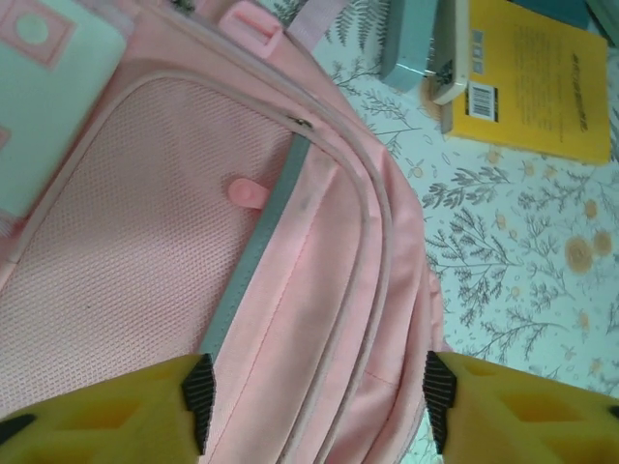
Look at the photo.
> For the spot at (x=465, y=397) and the spot at (x=450, y=281), which is farther from the camera?
A: the spot at (x=450, y=281)
B: the spot at (x=465, y=397)
A
> Give the depth of the spot at (x=448, y=395) relative to the camera.
A: 8.0 centimetres
B: 4.5 centimetres
C: 14.0 centimetres
D: 24.7 centimetres
A
> Checking: how far is the spot at (x=398, y=229) from my camera right now?
A: 23.2 centimetres
B: 33.1 centimetres
A
